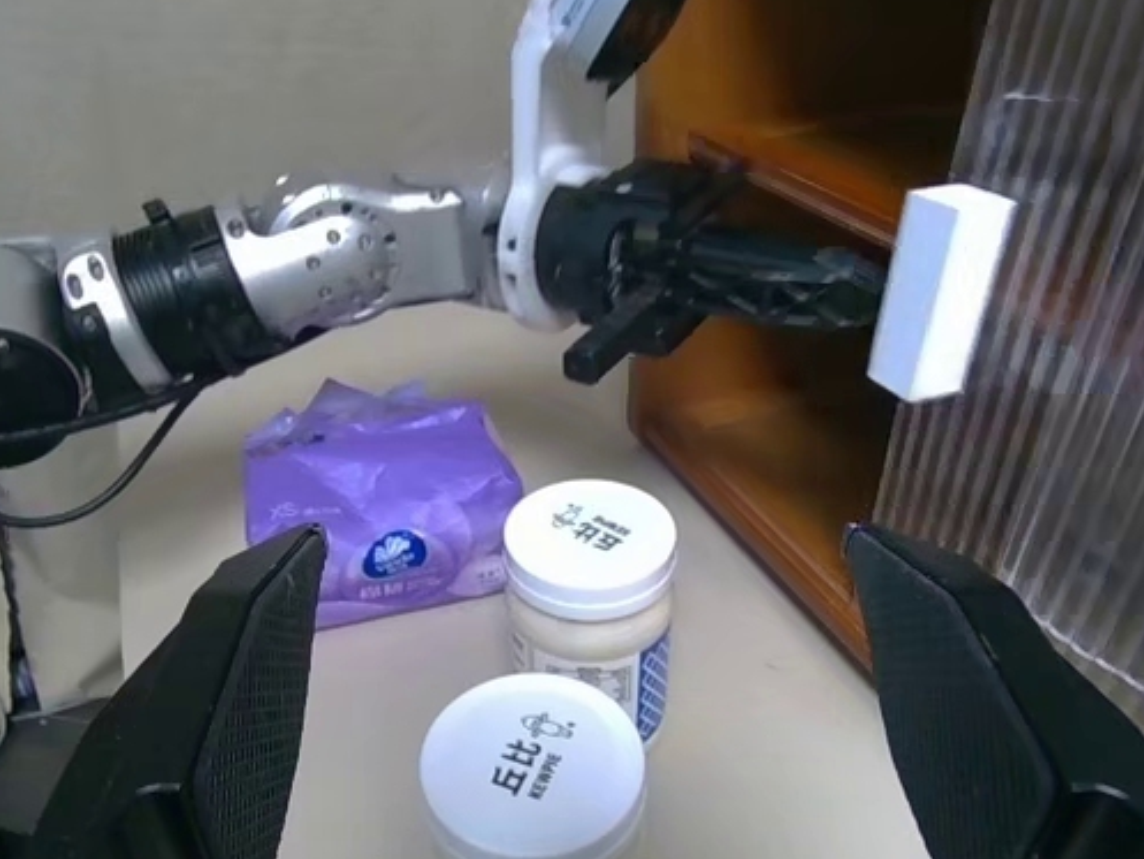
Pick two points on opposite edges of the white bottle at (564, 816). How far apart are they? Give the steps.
True span ~ 4.4 cm
Edges: (429, 816), (643, 816)
Apparent span = 643 - 429 = 214 px
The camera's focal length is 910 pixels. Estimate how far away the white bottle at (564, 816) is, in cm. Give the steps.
Depth = focal length * true span / apparent span = 910 * 4.4 / 214 = 18.7 cm
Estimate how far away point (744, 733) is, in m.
0.306
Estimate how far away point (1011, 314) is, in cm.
21.7
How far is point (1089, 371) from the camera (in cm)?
20.2
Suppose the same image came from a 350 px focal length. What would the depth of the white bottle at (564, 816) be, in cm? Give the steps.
Depth = focal length * true span / apparent span = 350 * 4.4 / 214 = 7.2 cm
